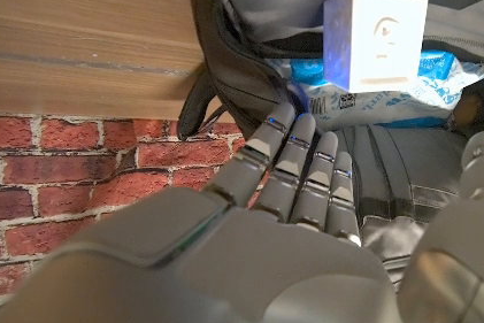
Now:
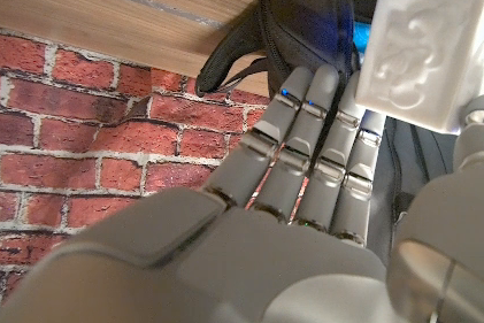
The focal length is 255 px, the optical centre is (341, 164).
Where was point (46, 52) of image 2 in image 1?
[31, 125]
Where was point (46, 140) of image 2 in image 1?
[45, 208]
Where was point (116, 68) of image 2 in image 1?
[100, 126]
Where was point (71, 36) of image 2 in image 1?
[53, 106]
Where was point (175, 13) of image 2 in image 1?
[143, 70]
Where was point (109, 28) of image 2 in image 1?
[86, 93]
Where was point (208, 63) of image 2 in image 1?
[185, 108]
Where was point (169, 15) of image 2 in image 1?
[138, 73]
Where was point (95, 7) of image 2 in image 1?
[70, 79]
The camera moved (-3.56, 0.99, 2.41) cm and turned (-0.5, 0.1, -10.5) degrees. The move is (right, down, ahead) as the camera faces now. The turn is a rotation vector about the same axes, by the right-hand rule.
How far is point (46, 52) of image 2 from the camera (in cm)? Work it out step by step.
In image 1: (31, 125)
Lens distortion: small, but non-square pixels can throw off triangulation
Estimated depth ≈ 49.5 cm
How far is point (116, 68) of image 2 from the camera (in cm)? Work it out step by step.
In image 1: (100, 126)
Lens distortion: small, but non-square pixels can throw off triangulation
Estimated depth ≈ 55.2 cm
